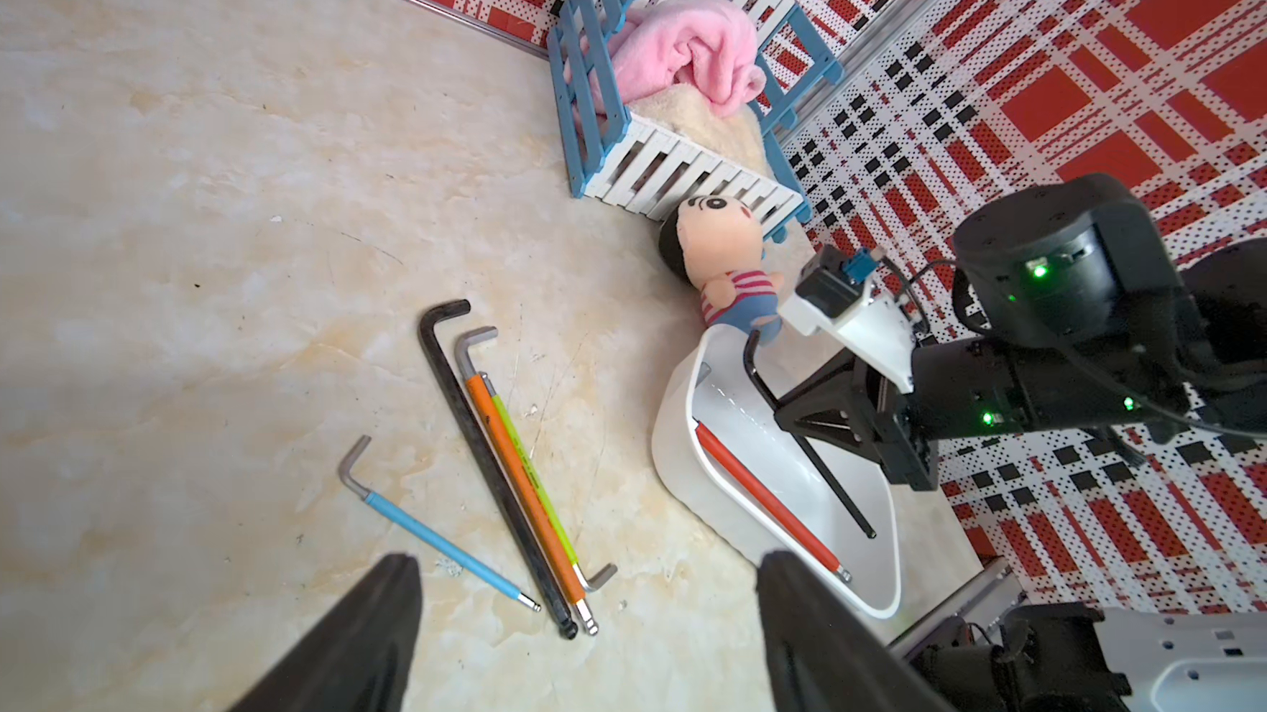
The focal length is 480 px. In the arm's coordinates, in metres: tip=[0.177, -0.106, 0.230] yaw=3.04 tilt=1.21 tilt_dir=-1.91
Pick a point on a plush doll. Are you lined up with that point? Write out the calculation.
Plush doll: at (708, 236)
Going straight down, the gripper lands at: (344, 665)
Offset right in the image ≈ 0.244 m
Offset up in the image ≈ 0.349 m
Image right, in the arm's axes = (cos(yaw), sin(yaw)) = (cos(3.04), sin(3.04)) = (-0.995, 0.101)
Image up, in the arm's axes = (-sin(yaw), cos(yaw)) = (-0.101, -0.995)
Move = offset right × image right + offset up × image up = 0.244 × (-0.995, 0.101) + 0.349 × (-0.101, -0.995) = (-0.278, -0.323) m
Target = tip + move = (0.177, -0.106) + (-0.278, -0.323) = (-0.101, -0.429) m
Distance to move = √((-0.278)² + (-0.323)²) = 0.426 m
Lined up (within 0.02 m)? 0.426 ≥ 0.02, so no
